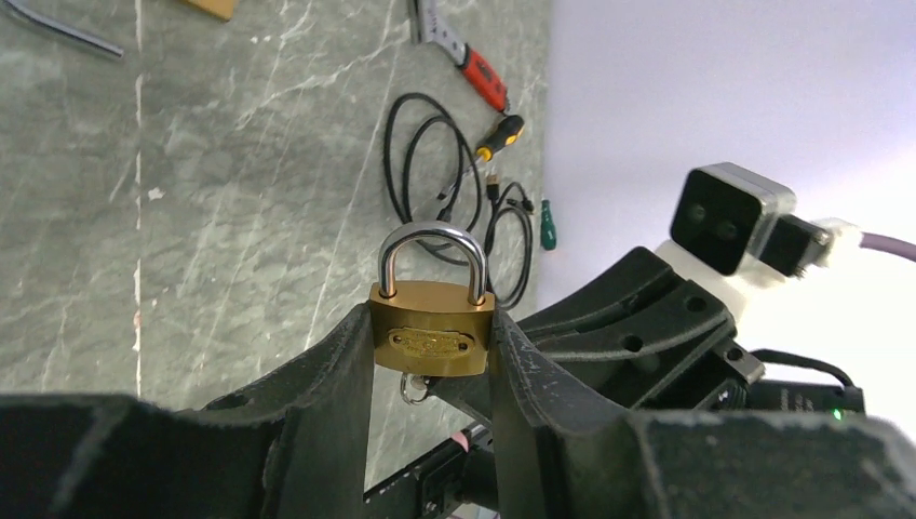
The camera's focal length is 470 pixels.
Q: Toward the green screwdriver at (548, 229): does the brass padlock at (430, 314) go closer to the camera or farther from the camera?
A: closer B: farther
A: B
Q: In the image, should the green screwdriver at (548, 229) move up or down to reach the brass padlock at (430, 314)?
A: down B: up
A: A
Q: Would the robot find the brass padlock at (430, 314) narrow enough for its fingers, which open to 0.8 inches?
A: Yes B: No
A: B
